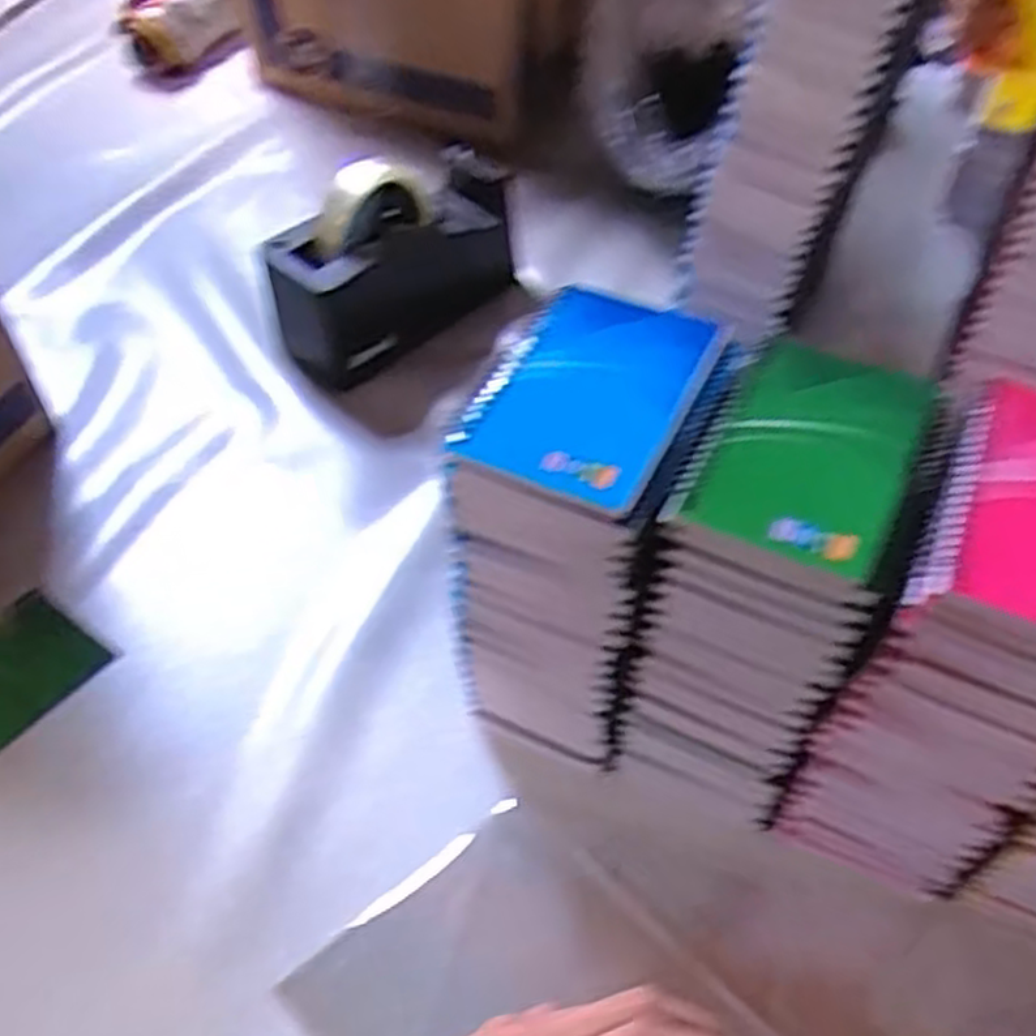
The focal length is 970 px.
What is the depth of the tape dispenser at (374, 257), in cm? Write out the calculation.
Opposite edges: (277, 325), (507, 181)
Actual size ≈ 20.4 cm
Size in pixels = √((507 − 277)² + (325 − 181)²) = 271 px
Distance from the camera = focal length × actual size / size in pixels = 970 × 20.4 / 271 = 73.0 cm
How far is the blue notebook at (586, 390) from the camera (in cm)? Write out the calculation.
Opposite edges: (449, 464), (723, 339)
Actual size ≈ 13.6 cm
Size in pixels = √((723 − 449)² + (464 − 339)²) = 301 px
Distance from the camera = focal length × actual size / size in pixels = 970 × 13.6 / 301 = 43.8 cm
